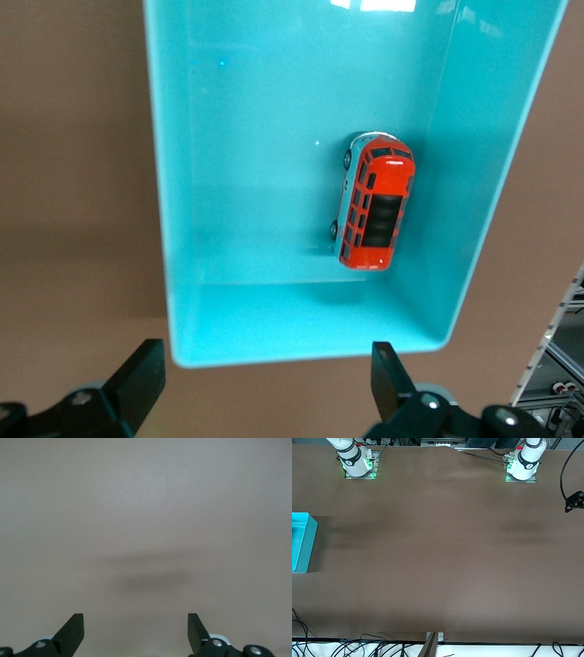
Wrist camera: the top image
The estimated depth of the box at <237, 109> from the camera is 0.294 m.
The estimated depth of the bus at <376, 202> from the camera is 0.300 m.
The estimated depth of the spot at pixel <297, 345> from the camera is 0.301 m.
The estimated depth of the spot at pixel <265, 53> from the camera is 0.279 m.
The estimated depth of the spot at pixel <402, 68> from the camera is 0.303 m.
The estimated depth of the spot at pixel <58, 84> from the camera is 0.266 m.
